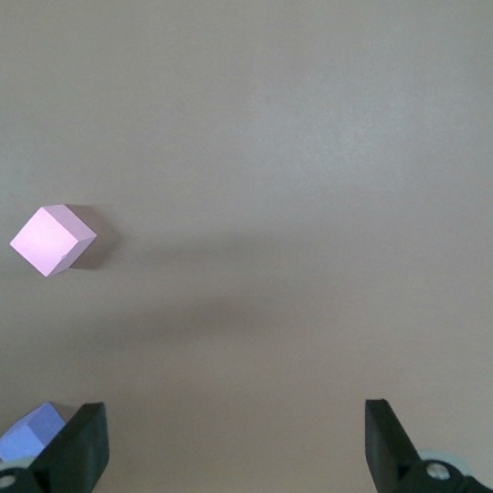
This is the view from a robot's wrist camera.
Forward distance along the gripper's axis, fingertips to the pink cube at (53, 238)? Round it.

Approx. 15 inches.

The pink cube at (53, 238) - up or down from the tool axis in the wrist image?

I'd say up.

Please report the left/right offset of the pink cube at (53, 238) from the gripper. Round it.

About 10 inches to the left.

